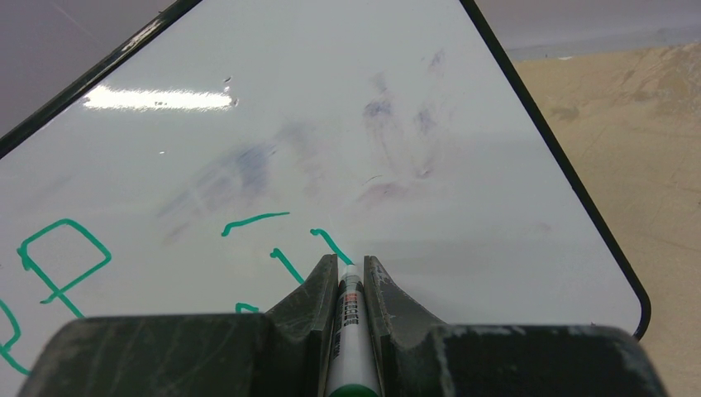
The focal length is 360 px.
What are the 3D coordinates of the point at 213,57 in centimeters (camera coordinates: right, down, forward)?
(-6.1, -6.2, 15.2)

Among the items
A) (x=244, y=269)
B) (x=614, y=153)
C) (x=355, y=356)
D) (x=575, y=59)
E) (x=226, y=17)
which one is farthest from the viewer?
(x=575, y=59)

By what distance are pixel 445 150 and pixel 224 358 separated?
0.15 m

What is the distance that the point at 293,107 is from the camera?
0.16m

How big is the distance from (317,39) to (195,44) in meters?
0.05

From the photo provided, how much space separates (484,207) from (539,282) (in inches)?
2.08

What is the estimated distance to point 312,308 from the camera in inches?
3.56

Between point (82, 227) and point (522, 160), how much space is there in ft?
0.68

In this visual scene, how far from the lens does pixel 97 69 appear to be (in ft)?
0.49

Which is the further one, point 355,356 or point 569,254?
point 569,254

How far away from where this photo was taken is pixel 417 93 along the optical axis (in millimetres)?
161

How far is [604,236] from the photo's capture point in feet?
0.61

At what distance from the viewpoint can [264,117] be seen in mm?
158

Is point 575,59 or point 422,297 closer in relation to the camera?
point 422,297

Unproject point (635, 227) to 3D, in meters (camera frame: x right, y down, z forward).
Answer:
(0.199, 0.017, 0.253)

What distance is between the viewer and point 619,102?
29.9cm

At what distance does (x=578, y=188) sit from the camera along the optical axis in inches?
7.01

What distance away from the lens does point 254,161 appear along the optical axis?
6.34 inches

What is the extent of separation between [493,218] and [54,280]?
209 mm

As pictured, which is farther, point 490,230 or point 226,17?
point 490,230

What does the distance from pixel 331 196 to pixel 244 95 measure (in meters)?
0.06

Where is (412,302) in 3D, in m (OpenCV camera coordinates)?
(0.015, 0.026, 0.094)

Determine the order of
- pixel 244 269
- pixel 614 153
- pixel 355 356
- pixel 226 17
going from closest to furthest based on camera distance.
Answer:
pixel 355 356 < pixel 226 17 < pixel 244 269 < pixel 614 153
